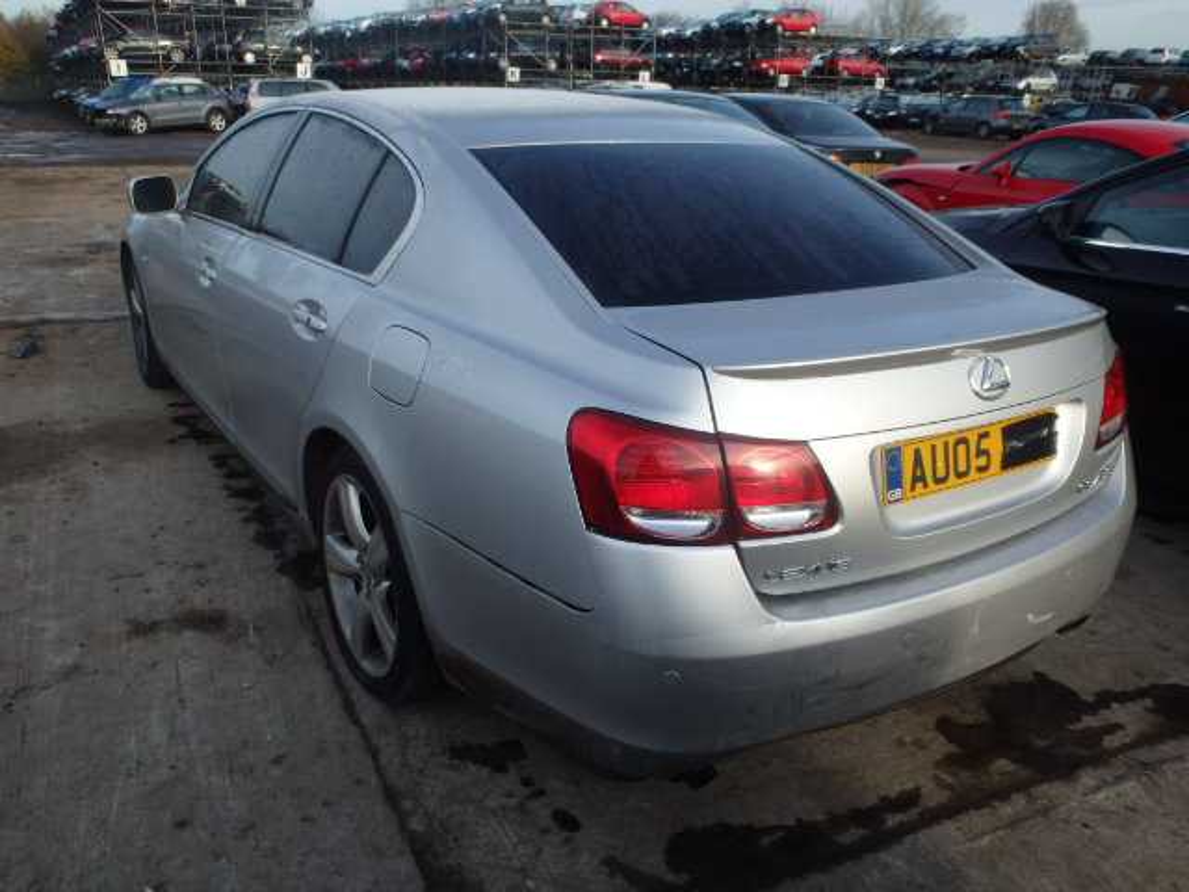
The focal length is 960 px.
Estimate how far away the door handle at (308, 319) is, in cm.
220.8
